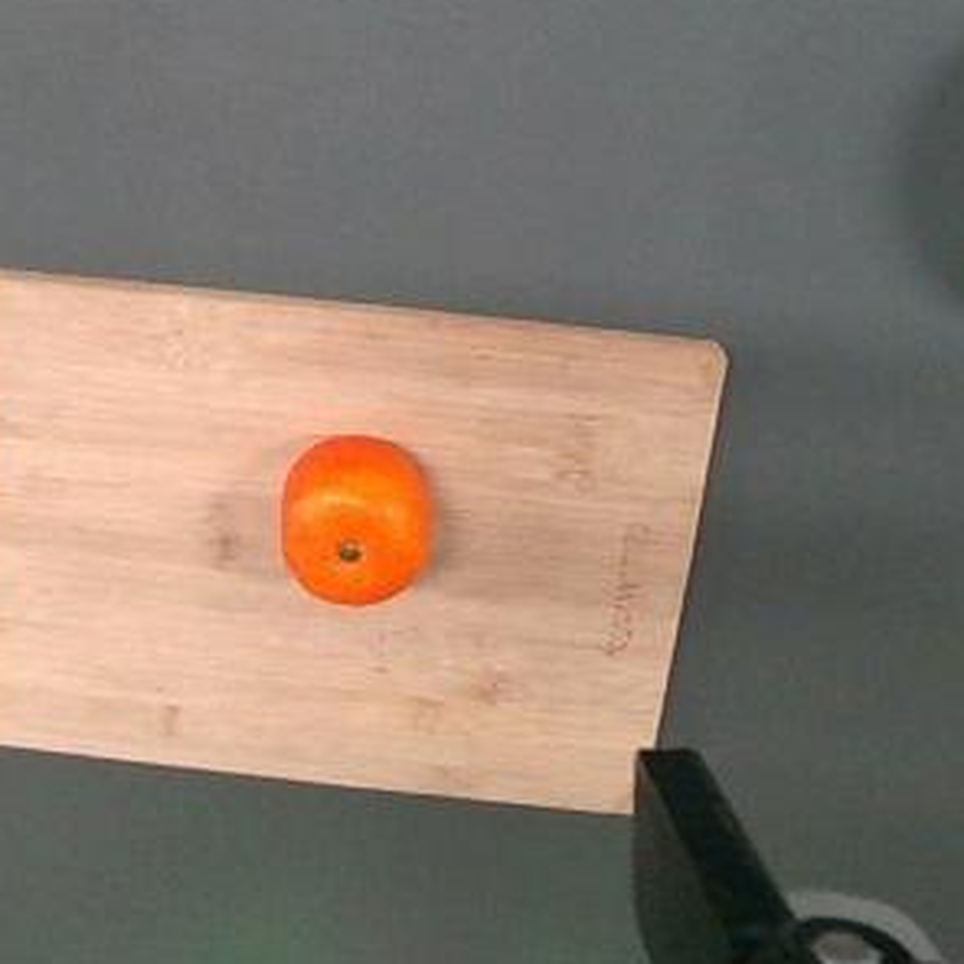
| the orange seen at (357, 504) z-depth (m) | 0.519 |
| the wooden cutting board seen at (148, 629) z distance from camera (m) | 0.603 |
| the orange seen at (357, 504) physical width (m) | 0.063 |
